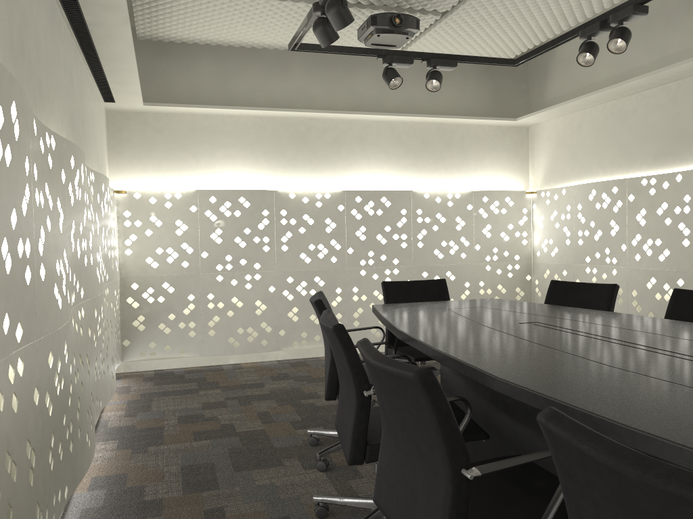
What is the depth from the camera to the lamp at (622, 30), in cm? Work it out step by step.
Opposite edges: (639, 4), (610, 52)
Physical span across the view ~ 26.9 cm
Apparent span = sqrt((639 - 610)**2 + (52 - 4)**2) = 56 px
Focal length ~ 600 px
Depth = focal length * physical span / apparent span = 600 * 26.9 / 56 = 288.2 cm
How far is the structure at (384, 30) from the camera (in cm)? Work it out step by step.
Opposite edges: (357, 30), (419, 30)
Physical span across the view ~ 39.5 cm
Apparent span = 419 - 357 = 62 px
Depth = focal length * physical span / apparent span = 600 * 39.5 / 62 = 382.3 cm
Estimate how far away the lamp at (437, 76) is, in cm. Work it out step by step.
Opposite edges: (436, 58), (436, 91)
Physical span across the view ~ 19.8 cm
Apparent span = 91 - 58 = 33 px
Depth = focal length * physical span / apparent span = 600 * 19.8 / 33 = 360.0 cm
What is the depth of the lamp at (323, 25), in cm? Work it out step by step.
Opposite edges: (312, 4), (332, 43)
Physical span across the view ~ 20.0 cm
Apparent span = sqrt((332 - 312)**2 + (43 - 4)**2) = 44 px
Depth = focal length * physical span / apparent span = 600 * 20.0 / 44 = 272.7 cm
